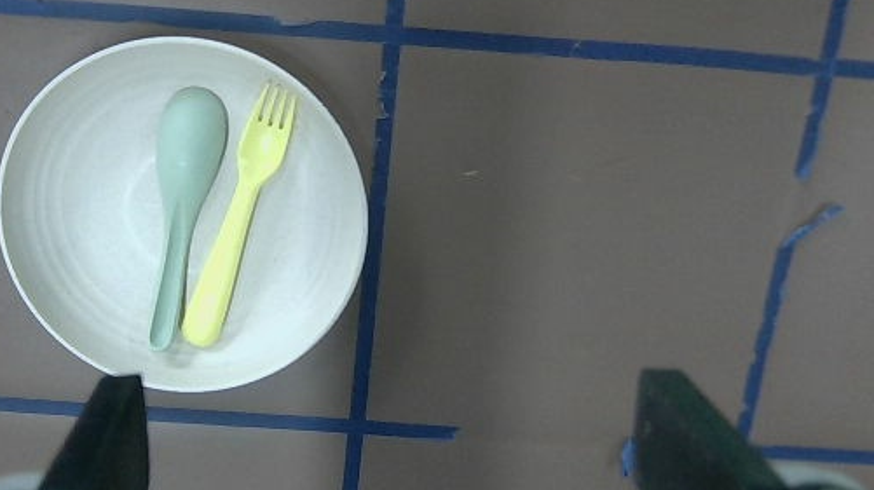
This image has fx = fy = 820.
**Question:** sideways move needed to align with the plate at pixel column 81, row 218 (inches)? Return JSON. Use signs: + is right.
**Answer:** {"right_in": -6.3}

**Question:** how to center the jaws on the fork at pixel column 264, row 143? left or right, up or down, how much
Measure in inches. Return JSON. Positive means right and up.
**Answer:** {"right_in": -2.1, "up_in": 0.2}

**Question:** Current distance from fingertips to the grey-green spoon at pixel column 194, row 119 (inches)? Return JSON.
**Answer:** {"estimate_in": 11.9}

